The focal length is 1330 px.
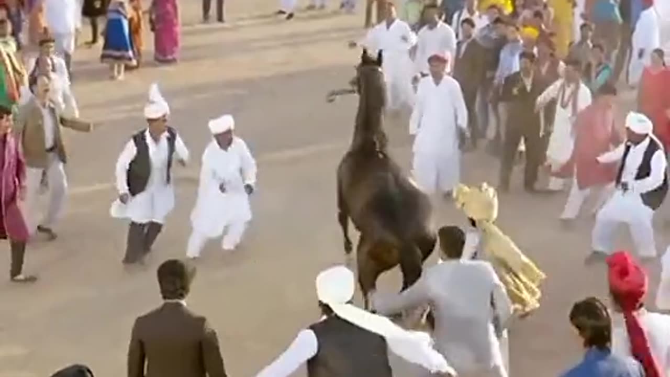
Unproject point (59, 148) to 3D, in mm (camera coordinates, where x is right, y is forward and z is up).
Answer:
(-1970, 9523, 283)

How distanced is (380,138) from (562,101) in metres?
3.21

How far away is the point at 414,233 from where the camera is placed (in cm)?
703

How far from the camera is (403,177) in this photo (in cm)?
733

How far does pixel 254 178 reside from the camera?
9312 millimetres

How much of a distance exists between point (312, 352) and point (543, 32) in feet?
23.9

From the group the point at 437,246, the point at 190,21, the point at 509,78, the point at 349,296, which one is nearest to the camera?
the point at 349,296

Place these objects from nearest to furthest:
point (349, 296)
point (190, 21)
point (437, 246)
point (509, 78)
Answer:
point (349, 296)
point (437, 246)
point (509, 78)
point (190, 21)

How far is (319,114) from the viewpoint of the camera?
13.2 metres

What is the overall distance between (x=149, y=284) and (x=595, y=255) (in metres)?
3.02

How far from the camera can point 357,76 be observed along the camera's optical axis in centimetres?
785

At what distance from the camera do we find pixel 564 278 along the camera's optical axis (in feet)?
29.2

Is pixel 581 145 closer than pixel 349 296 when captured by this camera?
No

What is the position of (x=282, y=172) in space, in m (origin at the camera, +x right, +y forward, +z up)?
(-0.45, 11.30, 0.14)

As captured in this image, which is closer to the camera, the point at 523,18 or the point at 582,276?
the point at 582,276

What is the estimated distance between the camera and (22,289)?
28.6 feet

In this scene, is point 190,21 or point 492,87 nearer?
point 492,87

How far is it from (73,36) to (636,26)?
18.9 feet

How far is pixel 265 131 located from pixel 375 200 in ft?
18.0

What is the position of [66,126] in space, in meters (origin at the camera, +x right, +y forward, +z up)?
(-1.96, 9.70, 0.45)

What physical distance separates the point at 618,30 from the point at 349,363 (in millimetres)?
9499

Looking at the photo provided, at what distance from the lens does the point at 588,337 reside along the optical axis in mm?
5043

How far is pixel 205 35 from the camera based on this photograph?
16.8 meters
